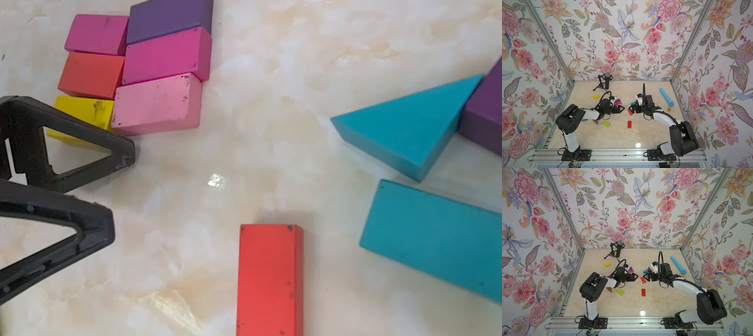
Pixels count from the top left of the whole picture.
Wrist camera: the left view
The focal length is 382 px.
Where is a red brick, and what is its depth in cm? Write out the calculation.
Pixel: (91, 74)
Edges: (88, 97), (93, 53)
Size in the image = √((93 − 88)² + (97 − 53)²) = 44 px
Actual size ≈ 3.1 cm
Distance from the camera = focal length × actual size ÷ size in the image = 382 × 3.1 ÷ 44 = 26.9 cm
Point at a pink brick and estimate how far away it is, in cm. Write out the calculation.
Pixel: (159, 102)
Edges: (153, 80), (161, 132)
Size in the image = √((161 − 153)² + (132 − 80)²) = 53 px
Actual size ≈ 3.2 cm
Distance from the camera = focal length × actual size ÷ size in the image = 382 × 3.2 ÷ 53 = 23.1 cm
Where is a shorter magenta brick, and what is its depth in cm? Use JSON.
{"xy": [97, 33], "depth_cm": 28.7}
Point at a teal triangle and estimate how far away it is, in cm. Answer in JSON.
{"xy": [404, 128], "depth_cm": 15.5}
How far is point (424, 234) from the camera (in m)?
0.156
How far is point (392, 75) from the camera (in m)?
0.192
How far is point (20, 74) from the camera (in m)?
0.349
